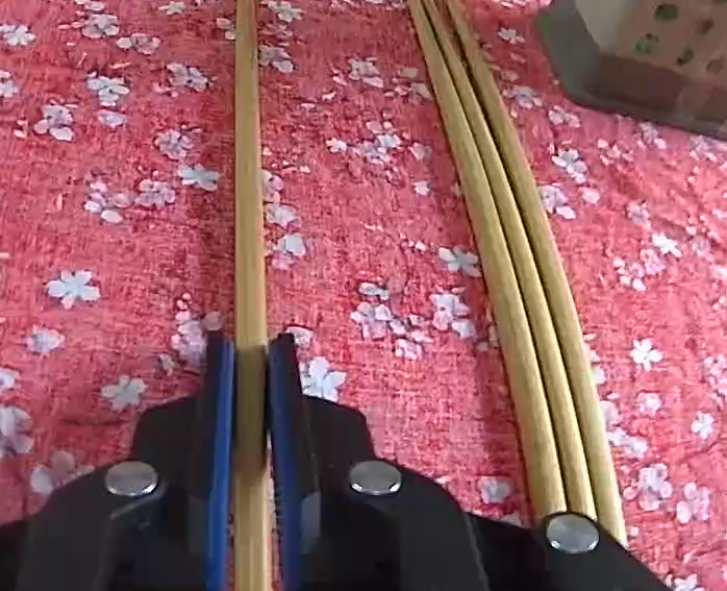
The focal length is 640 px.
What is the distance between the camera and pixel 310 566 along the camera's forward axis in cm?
7.4

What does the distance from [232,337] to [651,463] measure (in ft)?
0.353

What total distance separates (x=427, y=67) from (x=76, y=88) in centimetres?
11.0

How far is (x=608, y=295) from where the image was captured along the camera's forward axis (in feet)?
0.562

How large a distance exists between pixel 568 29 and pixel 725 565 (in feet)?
0.606

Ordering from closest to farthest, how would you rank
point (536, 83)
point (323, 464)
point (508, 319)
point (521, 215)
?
point (323, 464) → point (508, 319) → point (521, 215) → point (536, 83)

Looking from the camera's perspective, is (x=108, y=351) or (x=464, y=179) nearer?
(x=108, y=351)

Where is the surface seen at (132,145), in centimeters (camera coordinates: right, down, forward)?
(-5.9, -3.8, 15.3)

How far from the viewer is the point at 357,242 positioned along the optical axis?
15.6 centimetres

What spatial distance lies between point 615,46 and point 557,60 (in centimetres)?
2.8

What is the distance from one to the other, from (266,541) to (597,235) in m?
0.127

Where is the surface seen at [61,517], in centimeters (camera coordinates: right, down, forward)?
(-3.5, 2.8, 6.8)

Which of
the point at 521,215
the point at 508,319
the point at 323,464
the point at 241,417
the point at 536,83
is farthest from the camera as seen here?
the point at 536,83

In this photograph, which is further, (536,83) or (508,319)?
(536,83)

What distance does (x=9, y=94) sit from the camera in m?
0.151

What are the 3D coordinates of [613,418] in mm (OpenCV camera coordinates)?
(64, 32, 152)

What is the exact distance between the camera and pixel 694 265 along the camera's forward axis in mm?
189

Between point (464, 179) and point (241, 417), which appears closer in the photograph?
point (241, 417)

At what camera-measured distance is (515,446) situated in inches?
5.50

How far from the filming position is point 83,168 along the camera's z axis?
0.476 ft

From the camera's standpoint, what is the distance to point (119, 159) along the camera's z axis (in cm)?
14.9

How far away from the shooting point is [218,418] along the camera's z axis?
94 millimetres
